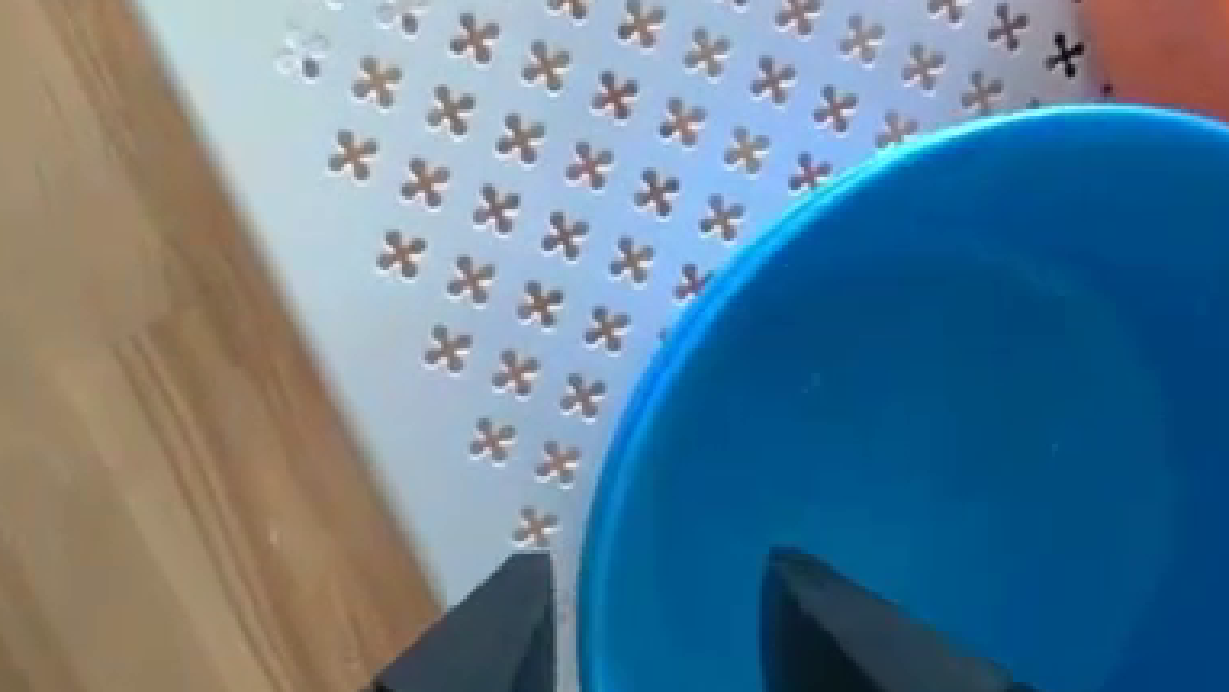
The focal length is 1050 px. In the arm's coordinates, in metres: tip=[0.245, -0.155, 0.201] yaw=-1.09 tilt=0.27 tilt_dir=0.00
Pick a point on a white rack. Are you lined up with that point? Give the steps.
White rack: at (583, 94)
Where the gripper would land: (580, 481)
Offset right in the image ≈ -0.001 m
Offset up in the image ≈ 0.061 m
Image right, in the arm's axes = (cos(yaw), sin(yaw)) = (cos(-1.09), sin(-1.09)) = (0.462, -0.887)
Image up, in the arm's axes = (-sin(yaw), cos(yaw)) = (0.887, 0.462)
Move = offset right * image right + offset up * image up = -0.001 * (0.462, -0.887) + 0.061 * (0.887, 0.462) = (0.054, 0.029) m
Target = tip + move = (0.245, -0.155) + (0.054, 0.029) = (0.299, -0.126) m
Distance to move = sqrt(0.054^2 + 0.029^2) = 0.061 m
Lined up (within 0.02 m)? 0.061 >= 0.02, so no
